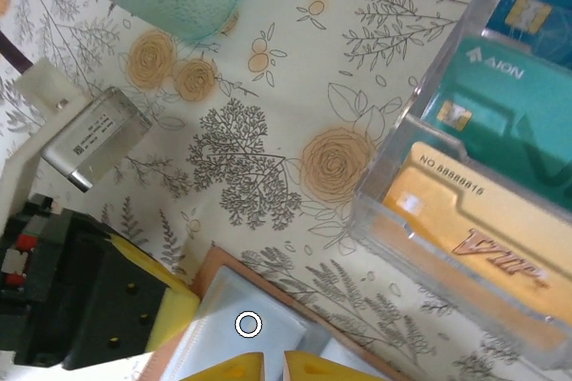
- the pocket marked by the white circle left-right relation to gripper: Left
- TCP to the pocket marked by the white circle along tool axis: 0.088 metres
